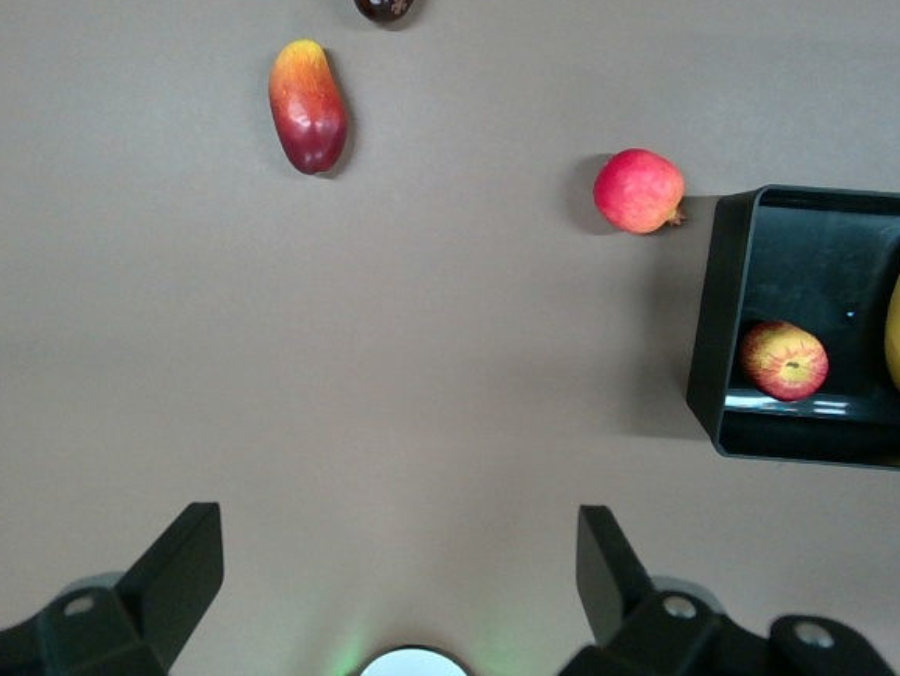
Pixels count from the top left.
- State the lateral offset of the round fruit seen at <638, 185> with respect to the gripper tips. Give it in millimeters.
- right by 187mm
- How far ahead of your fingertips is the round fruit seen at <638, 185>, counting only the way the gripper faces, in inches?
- 15.0in
